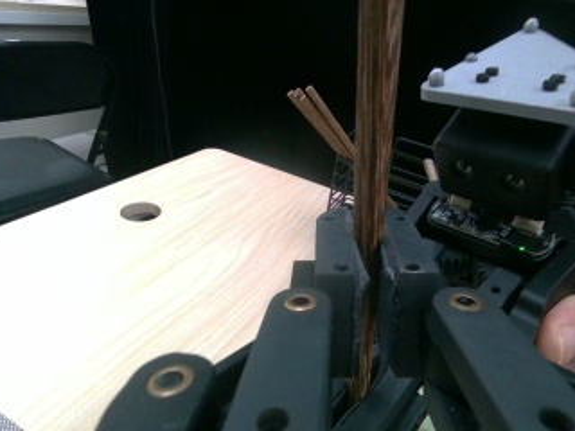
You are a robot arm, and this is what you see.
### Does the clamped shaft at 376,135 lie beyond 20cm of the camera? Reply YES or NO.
NO

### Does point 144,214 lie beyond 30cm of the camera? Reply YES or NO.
YES

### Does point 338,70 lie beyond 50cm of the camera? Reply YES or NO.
YES

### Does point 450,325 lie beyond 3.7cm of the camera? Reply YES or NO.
YES

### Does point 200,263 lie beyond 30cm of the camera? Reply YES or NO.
YES

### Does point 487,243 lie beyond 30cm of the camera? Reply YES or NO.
NO

